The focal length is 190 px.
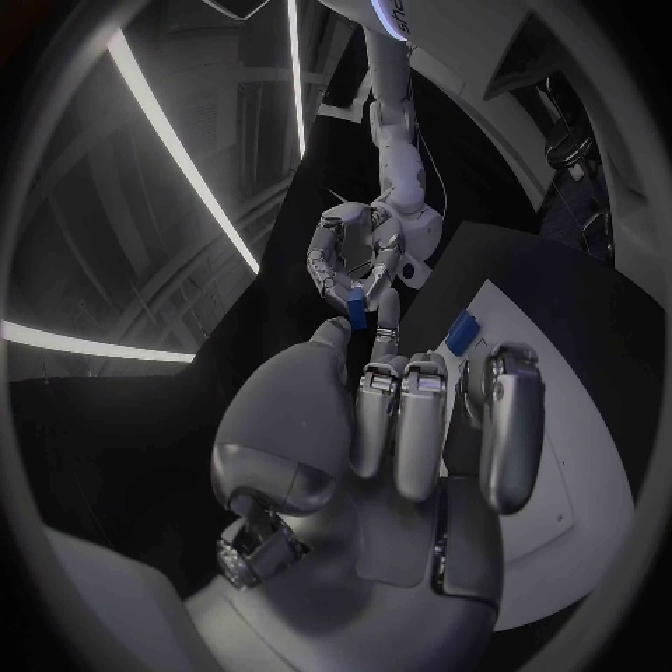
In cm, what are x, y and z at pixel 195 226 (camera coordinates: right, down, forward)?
(-166.5, -103.9, 165.9)

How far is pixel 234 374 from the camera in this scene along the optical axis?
116.4cm

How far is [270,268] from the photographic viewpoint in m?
1.320

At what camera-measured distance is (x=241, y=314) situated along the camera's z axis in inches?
51.58

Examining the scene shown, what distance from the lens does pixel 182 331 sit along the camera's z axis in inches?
78.19

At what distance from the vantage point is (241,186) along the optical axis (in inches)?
75.88

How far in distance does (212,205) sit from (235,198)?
85.5cm

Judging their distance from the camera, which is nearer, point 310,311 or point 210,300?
point 310,311

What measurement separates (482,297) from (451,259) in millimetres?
256

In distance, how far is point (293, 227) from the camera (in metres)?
1.211

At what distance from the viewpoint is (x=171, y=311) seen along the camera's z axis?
1.714 metres

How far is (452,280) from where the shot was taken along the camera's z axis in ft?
1.394

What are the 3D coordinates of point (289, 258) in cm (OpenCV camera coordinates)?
(-35.5, -45.2, 125.6)

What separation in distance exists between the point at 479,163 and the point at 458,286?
42.43 inches

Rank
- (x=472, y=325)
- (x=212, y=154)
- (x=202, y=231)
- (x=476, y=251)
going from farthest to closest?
(x=202, y=231) > (x=212, y=154) > (x=476, y=251) > (x=472, y=325)

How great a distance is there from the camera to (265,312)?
1346mm

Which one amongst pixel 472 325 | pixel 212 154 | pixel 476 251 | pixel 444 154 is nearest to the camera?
pixel 472 325

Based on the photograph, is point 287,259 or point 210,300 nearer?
point 287,259

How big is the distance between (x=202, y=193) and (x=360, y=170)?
1.265 m

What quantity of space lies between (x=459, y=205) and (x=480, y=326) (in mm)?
1144

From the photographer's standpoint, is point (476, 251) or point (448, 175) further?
point (448, 175)

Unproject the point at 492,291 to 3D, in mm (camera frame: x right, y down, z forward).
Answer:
(253, -62, 249)

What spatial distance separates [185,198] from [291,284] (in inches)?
63.18
